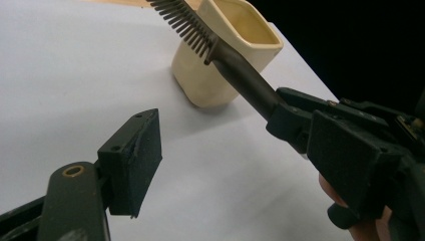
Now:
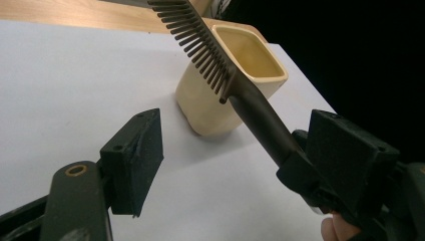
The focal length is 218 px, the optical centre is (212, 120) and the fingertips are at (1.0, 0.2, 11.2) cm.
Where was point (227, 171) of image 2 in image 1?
[224, 141]
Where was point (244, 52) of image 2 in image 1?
[239, 22]
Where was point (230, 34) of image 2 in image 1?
[226, 3]
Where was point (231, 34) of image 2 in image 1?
[227, 3]
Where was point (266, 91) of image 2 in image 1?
[260, 58]
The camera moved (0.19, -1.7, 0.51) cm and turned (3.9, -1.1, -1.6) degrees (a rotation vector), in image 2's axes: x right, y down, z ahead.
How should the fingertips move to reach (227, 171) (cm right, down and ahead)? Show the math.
In image 1: (224, 141)
Lens distortion: small
Without the rotation = (224, 141) rotated by (-3.9, 1.1, 1.6) degrees = (228, 157)
Shift in y = 157 - 171 = -14 px
Pixels from centre = 157 - 120 = 37 px
Depth = (focal length · move down - pixels from centre · move ahead) / shift = (218 · (-1.7) - 37 · 0.51) / (-14) = (-370.6 - 18.87) / (-14) = -389.47 / (-14) = 27.8 cm
Right of the camera = (x - centre x) · depth / focal length = (227 - 212) · 27.8 / 218 = 1.9 cm
Down from the camera = (y - centre y) · depth / focal length = (171 - 120) · 27.8 / 218 = 6.5 cm
Offset = (right, down, depth) - fingertips = (1.9, 6.5, 27.8) - (1.0, 0.2, 11.2) = (0.9, 6.3, 16.6) cm
Between the fingers? no
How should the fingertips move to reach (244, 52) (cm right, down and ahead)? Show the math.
In image 1: (239, 22)
Lens distortion: small
Without the rotation = (239, 22) rotated by (-3.9, 1.1, 1.6) degrees = (245, 40)
Shift in y = 40 - 52 = -12 px
Pixels from centre = 40 - 120 = -80 px
Depth = (focal length · move down - pixels from centre · move ahead) / shift = (218 · (-1.7) - (-80) · 0.51) / (-12) = (-370.6 - (-40.8)) / (-12) = -329.8 / (-12) = 27.5 cm
Right of the camera = (x - centre x) · depth / focal length = (244 - 212) · 27.5 / 218 = 4.0 cm
Down from the camera = (y - centre y) · depth / focal length = (52 - 120) · 27.5 / 218 = -8.6 cm
Offset = (right, down, depth) - fingertips = (4.0, -8.6, 27.5) - (1.0, 0.2, 11.2) = (3.0, -8.8, 16.3) cm
Between the fingers? no
